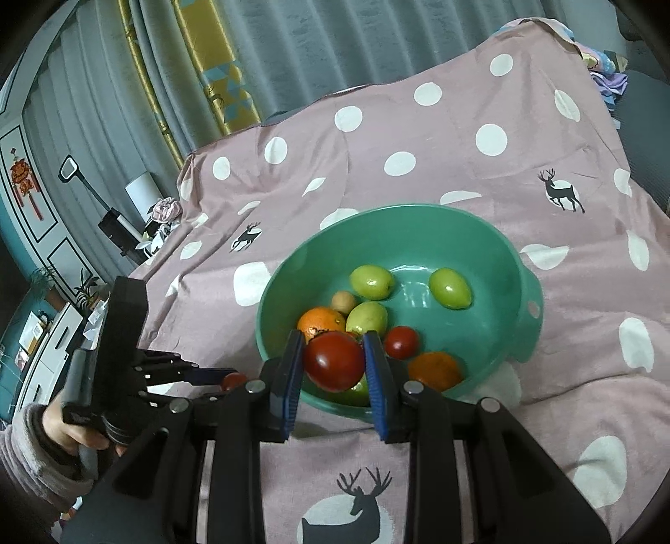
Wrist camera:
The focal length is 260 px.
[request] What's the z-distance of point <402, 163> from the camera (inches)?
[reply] 19.0 inches
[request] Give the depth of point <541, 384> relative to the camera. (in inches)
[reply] 5.5 inches
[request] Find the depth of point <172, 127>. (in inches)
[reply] 33.9 inches
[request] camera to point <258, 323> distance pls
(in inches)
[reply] 7.3 inches
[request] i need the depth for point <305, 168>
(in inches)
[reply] 23.3 inches
